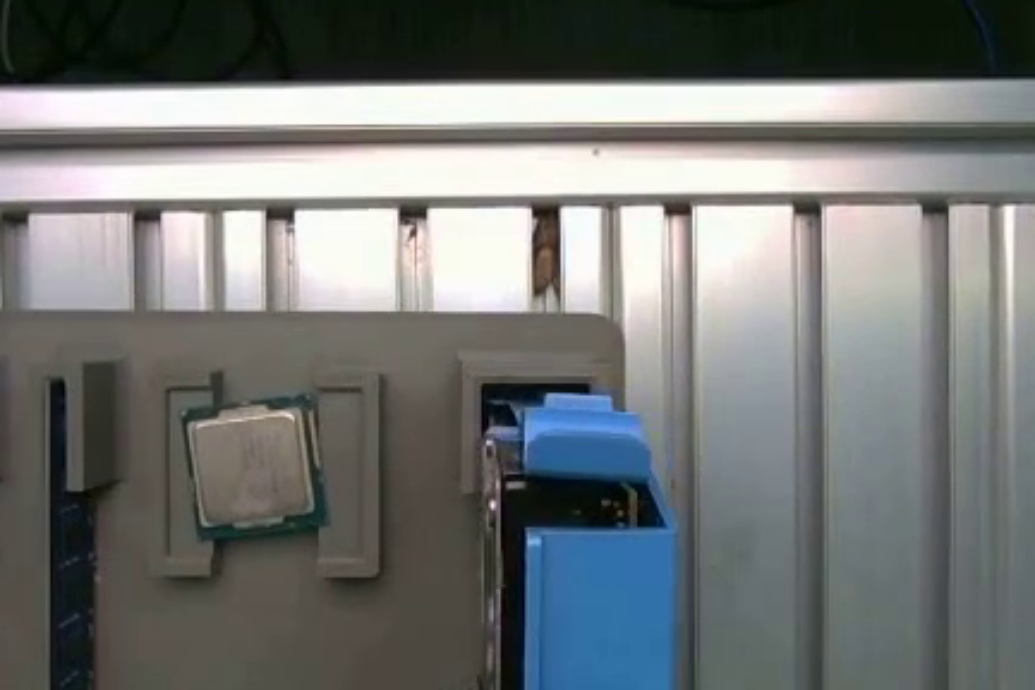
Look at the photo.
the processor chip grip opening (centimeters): 3.5
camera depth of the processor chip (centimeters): 26.5
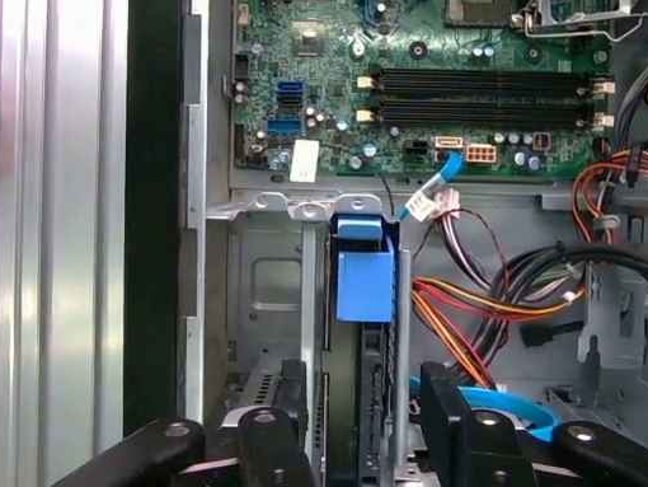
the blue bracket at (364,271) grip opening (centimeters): 2.1
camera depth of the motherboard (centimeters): 32.6
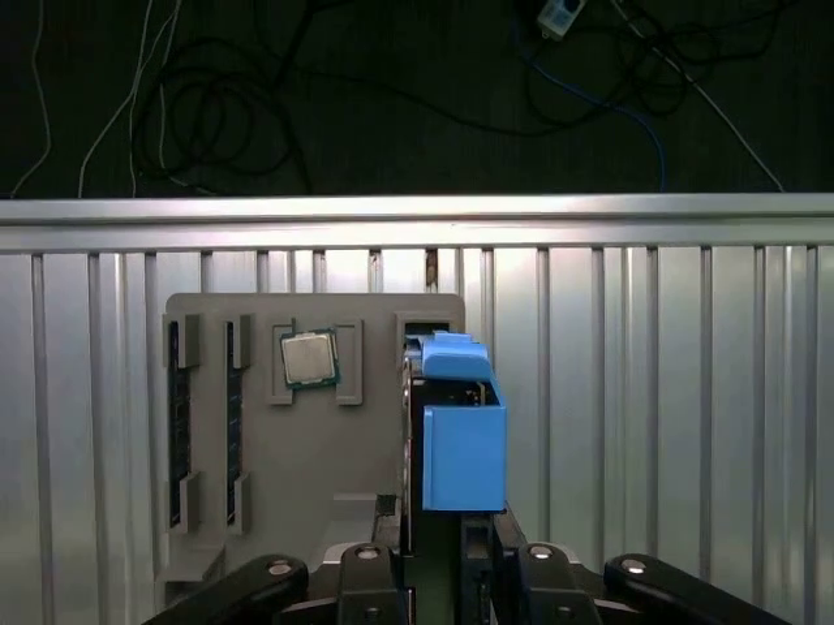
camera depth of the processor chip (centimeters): 34.5
